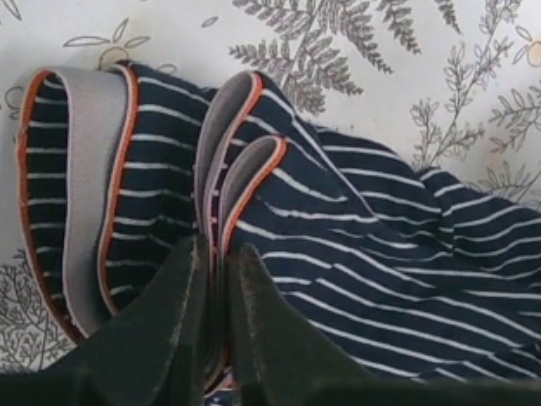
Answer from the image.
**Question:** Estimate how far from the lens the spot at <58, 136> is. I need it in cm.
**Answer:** 15.9 centimetres

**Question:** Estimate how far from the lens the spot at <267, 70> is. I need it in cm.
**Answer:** 19.8 centimetres

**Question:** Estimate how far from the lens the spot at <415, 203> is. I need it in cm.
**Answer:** 22.1 centimetres

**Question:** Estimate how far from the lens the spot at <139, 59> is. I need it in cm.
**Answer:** 17.8 centimetres

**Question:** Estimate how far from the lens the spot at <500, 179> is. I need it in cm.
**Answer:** 25.8 centimetres

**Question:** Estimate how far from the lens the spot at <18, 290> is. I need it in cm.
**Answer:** 17.8 centimetres

